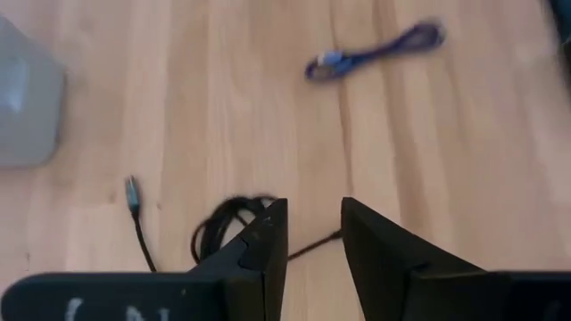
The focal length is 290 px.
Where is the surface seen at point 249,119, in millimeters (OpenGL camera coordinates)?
(-41, 47, -308)

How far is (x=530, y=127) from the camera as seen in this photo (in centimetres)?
29.2

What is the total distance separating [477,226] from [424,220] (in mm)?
50

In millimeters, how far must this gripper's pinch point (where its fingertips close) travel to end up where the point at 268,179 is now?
185

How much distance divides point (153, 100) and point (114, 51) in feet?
0.273

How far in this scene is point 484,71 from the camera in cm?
30.8

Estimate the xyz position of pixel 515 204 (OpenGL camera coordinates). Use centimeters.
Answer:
(21.9, -4.0, -27.6)

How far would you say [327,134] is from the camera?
30.0 cm

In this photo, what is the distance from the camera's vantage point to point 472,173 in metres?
0.284

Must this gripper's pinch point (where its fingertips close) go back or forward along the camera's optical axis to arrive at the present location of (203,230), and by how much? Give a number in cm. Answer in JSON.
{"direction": "forward", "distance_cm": 17.0}

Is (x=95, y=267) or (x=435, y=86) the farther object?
(x=435, y=86)

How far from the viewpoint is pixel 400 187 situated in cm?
28.4

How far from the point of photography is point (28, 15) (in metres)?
0.350

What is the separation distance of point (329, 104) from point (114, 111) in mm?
236

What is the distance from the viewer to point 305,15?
332 mm

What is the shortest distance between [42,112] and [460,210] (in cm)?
42.7

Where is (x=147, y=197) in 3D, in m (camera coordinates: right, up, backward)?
(-0.143, -0.035, -0.293)

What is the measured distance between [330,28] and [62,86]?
1.011 feet

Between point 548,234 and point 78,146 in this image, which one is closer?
point 548,234

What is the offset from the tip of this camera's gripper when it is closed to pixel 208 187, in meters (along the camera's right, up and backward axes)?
(-0.091, -0.006, -0.184)

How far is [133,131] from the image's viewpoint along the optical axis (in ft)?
1.019

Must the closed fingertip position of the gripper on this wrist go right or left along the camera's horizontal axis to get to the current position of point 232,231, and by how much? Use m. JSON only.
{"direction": "left", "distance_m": 0.064}

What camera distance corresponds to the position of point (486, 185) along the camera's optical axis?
0.281 meters

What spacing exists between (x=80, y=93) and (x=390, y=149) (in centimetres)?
34.6
